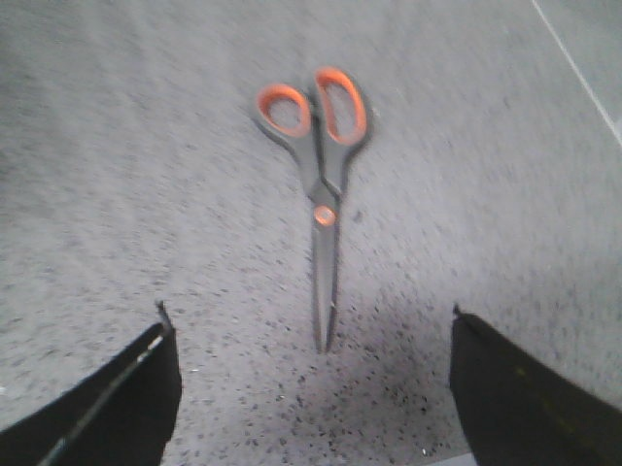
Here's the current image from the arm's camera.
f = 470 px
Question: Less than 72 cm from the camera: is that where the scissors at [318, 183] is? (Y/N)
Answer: Y

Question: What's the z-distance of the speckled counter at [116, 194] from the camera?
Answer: ~29.6 cm

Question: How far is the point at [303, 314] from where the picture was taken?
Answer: ~26.9 cm

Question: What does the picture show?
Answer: The picture shows grey and orange scissors on a speckled grey surface, with two dark gripper fingers at the bottom.

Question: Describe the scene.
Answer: A closed pair of grey and orange scissors lies on a speckled grey surface, with its tip pointing toward the bottom of the picture. Two dark gripper fingers reach in from the lower left and lower right. Light reflects off the surface on the left side.

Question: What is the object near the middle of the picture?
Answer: A pair of scissors

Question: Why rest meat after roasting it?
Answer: Resting helps the meat keep more of its juices when it is cut.

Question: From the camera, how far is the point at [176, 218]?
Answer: ~29.1 cm

